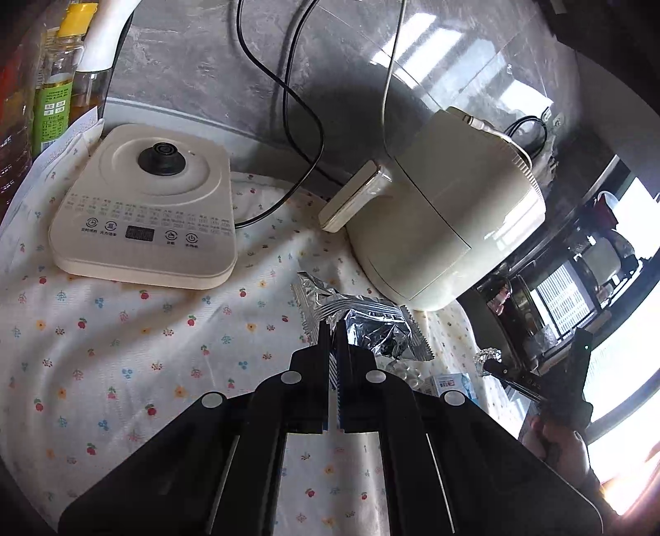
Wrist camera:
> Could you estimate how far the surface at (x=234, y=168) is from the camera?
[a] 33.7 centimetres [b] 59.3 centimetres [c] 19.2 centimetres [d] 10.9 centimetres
a
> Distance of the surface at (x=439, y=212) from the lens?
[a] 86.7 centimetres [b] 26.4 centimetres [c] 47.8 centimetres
b
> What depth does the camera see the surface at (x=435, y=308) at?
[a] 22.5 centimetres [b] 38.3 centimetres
b
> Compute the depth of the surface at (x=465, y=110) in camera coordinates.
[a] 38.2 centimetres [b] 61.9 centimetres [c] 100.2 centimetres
a
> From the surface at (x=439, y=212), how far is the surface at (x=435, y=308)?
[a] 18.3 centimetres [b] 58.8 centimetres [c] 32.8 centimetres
a
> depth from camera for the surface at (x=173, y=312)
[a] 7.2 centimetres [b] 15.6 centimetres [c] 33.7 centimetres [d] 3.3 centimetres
b
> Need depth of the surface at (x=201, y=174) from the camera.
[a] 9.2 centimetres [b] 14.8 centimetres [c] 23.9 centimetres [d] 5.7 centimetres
c
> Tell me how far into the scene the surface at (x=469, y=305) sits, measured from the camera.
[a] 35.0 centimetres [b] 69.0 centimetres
b
